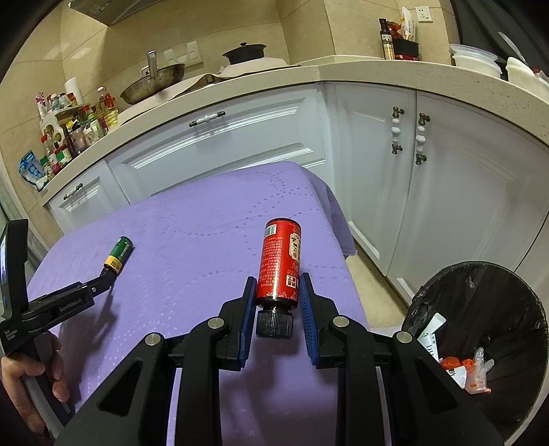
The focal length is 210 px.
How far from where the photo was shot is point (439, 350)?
22.1cm

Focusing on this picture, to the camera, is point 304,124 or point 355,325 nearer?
point 355,325

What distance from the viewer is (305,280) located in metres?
0.111

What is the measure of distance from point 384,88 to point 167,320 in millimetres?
584

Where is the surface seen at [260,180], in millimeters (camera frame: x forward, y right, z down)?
(304, -25, -75)

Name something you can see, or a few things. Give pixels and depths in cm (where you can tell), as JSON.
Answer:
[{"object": "green bottle", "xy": [118, 256], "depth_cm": 21.9}, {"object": "purple worktop", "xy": [192, 247], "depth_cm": 22.0}, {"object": "black-lined trash bin", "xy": [480, 343]}, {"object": "red bottle", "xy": [280, 264], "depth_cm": 11.5}]

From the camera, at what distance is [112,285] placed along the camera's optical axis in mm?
198

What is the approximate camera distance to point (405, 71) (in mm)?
267

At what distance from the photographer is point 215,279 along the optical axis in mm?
181

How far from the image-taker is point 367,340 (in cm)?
6.4

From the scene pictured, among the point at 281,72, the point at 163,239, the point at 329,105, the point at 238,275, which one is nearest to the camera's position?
the point at 238,275

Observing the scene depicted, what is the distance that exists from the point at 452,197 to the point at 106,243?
675mm

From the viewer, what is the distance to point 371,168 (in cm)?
58.3

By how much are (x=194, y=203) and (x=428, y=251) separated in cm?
54.9

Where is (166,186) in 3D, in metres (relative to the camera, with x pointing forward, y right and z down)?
(0.664, -0.397, -0.158)

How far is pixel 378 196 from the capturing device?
1.967 ft

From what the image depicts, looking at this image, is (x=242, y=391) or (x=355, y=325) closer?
(x=355, y=325)

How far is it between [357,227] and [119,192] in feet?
3.104
